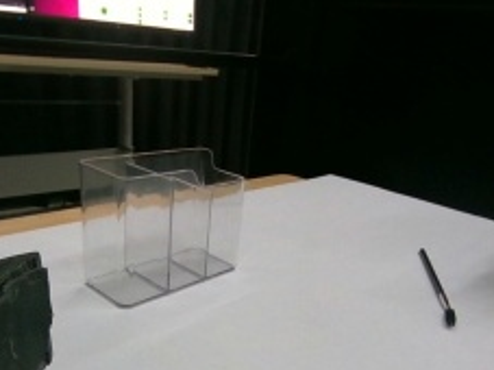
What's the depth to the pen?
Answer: 43.9 cm
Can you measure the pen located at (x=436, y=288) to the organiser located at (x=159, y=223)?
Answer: 26.4 cm
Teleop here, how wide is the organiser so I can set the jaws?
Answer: 13.5 cm
